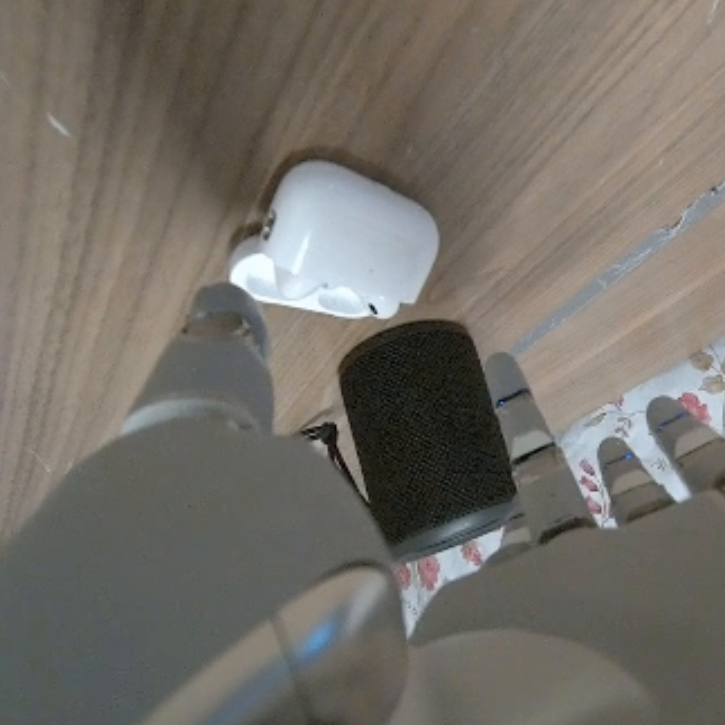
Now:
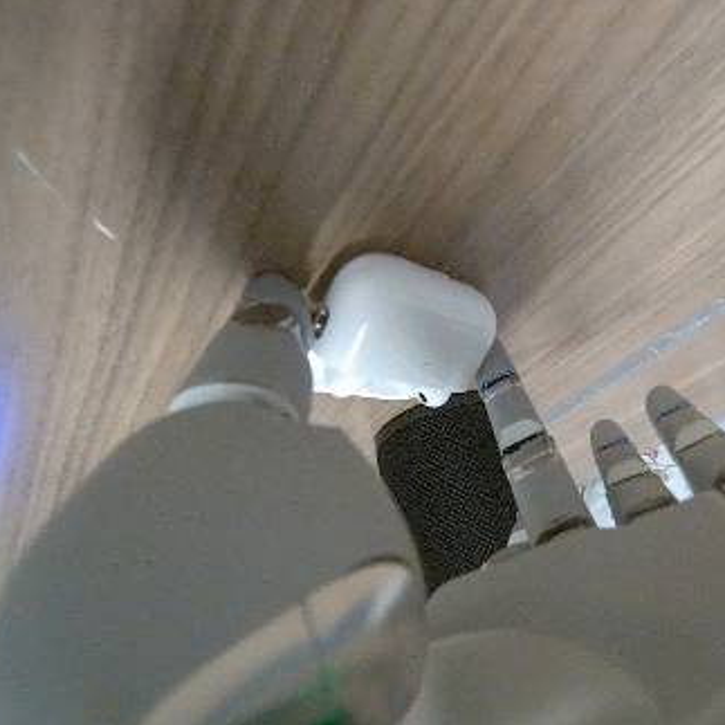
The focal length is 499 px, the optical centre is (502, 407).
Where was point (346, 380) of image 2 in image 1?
[298, 281]
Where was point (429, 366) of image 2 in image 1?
[375, 273]
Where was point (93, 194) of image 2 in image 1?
[45, 87]
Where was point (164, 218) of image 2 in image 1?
[115, 118]
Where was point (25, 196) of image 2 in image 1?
out of view
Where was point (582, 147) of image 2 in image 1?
[504, 58]
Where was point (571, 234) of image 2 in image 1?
[505, 151]
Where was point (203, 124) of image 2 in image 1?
[143, 19]
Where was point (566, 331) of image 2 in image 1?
[514, 257]
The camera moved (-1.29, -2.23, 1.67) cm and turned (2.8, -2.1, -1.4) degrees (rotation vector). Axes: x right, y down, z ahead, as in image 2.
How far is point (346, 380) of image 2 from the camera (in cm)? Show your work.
Same point in image 1: (298, 281)
Lens distortion: small, but non-square pixels can throw off triangulation
Depth ≈ 14.5 cm
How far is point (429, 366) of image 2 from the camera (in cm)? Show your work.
Same point in image 1: (375, 273)
Lens distortion: small, but non-square pixels can throw off triangulation
Depth ≈ 15.0 cm
